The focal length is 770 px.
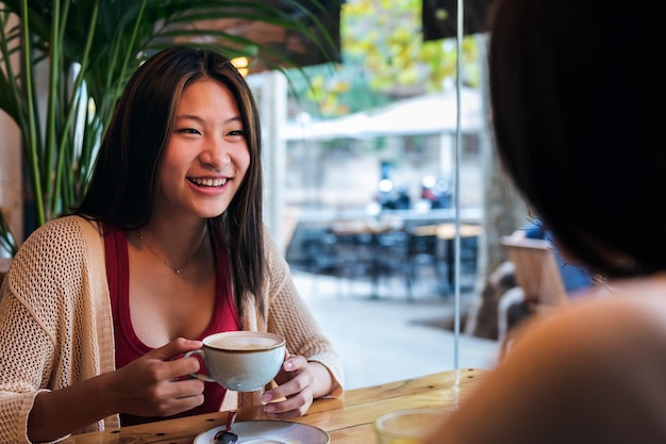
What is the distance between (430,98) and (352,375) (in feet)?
16.5

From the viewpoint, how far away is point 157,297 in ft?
5.10

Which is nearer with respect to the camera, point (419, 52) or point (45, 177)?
point (45, 177)

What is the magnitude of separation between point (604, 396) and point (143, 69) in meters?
1.27

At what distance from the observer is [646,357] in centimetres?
49

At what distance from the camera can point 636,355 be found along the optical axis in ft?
1.59

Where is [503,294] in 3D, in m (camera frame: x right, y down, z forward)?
(1.34, 0.57, 6.02)

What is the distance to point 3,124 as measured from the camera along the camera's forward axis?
2.94 meters

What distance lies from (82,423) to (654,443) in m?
0.98

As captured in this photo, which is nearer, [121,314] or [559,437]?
[559,437]

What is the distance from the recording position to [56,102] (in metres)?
2.03

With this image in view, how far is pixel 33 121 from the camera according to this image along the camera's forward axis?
1847 millimetres

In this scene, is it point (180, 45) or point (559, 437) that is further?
point (180, 45)

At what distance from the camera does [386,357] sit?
217 inches

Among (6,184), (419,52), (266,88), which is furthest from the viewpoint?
(419,52)

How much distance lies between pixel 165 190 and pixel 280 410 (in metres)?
0.52

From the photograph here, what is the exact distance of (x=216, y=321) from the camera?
1562 millimetres

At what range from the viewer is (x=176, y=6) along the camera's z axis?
6.55ft

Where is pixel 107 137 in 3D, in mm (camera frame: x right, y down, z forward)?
(-456, -170, 1552)

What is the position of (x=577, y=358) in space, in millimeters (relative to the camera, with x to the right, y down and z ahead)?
(155, 86, 486)

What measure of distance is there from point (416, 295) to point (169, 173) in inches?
282

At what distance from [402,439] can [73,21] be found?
5.04 feet

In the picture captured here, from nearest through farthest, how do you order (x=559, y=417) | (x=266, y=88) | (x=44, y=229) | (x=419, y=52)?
(x=559, y=417)
(x=44, y=229)
(x=266, y=88)
(x=419, y=52)
